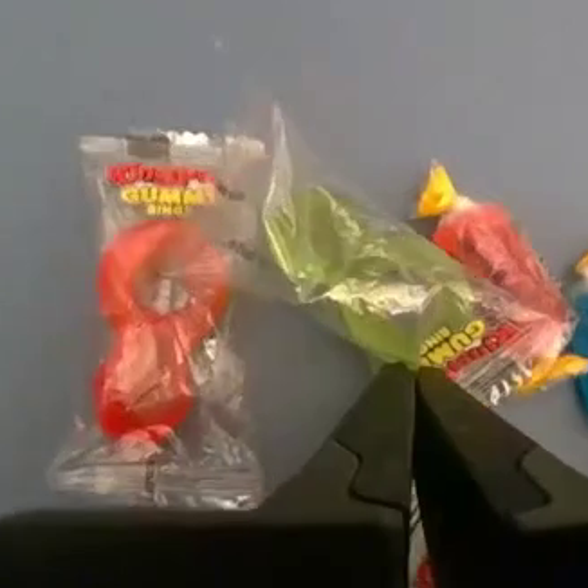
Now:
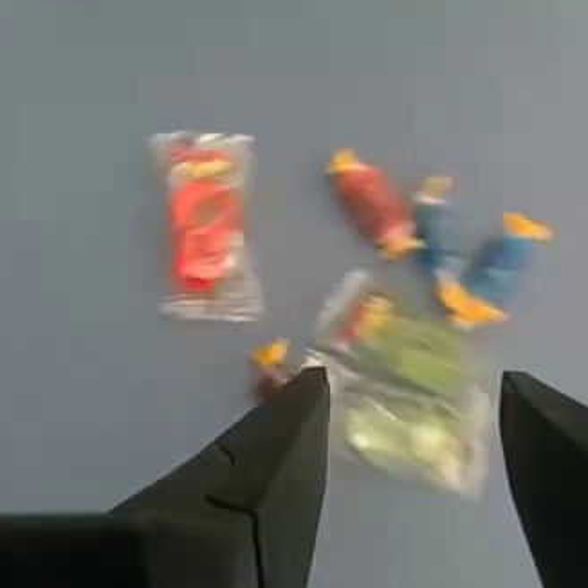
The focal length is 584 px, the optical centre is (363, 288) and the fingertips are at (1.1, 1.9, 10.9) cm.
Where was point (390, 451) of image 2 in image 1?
out of view
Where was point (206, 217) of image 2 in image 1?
[163, 296]
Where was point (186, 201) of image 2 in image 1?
[126, 260]
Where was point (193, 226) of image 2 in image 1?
[136, 312]
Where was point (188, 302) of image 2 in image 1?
[109, 467]
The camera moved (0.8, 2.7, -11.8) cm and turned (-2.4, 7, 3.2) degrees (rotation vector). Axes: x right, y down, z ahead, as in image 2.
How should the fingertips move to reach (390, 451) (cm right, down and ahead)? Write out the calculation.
Same point in image 1: out of view, so can't triangulate
Depth by eye ≈ 21.8 cm
Right of the camera = (x − centre x) × depth ÷ focal length = (390 − 363) × 21.8 ÷ 584 = 1.0 cm
Down from the camera = (y − centre y) × depth ÷ focal length = (451 − 288) × 21.8 ÷ 584 = 6.1 cm
From the fingertips = (right, down, depth) − fingertips = (1.0, 6.1, 21.8) − (1.1, 1.9, 10.9) = (-0.1, 4.2, 10.9) cm
Is that point where the fingertips would close? no
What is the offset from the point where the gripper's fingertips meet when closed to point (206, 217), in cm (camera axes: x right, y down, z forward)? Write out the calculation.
Same point in image 1: (163, 296)
Lens distortion: small
With the camera's turn undone = (163, 296) rotated by (2.4, -7, -3.2) degrees = (80, 285)
Shift in x = 80 − 206 = -126 px
Pixels from centre = 80 − 363 = -283 px
Depth = (focal length × move right − pixels from centre × move ahead) ÷ shift = (584 × 0.8 − (-283) × (-11.8)) ÷ (-126) = (467.2 − 3339.4) ÷ (-126) = -2872.2 ÷ (-126) = 22.8 cm
Right of the camera = (x − centre x) × depth ÷ focal length = (206 − 363) × 22.8 ÷ 584 = -6.1 cm
Down from the camera = (y − centre y) × depth ÷ focal length = (217 − 288) × 22.8 ÷ 584 = -2.8 cm
From the fingertips = (right, down, depth) − fingertips = (-6.1, -2.8, 22.8) − (1.1, 1.9, 10.9) = (-7.2, -4.7, 11.9) cm
Is that point where the fingertips would close? no
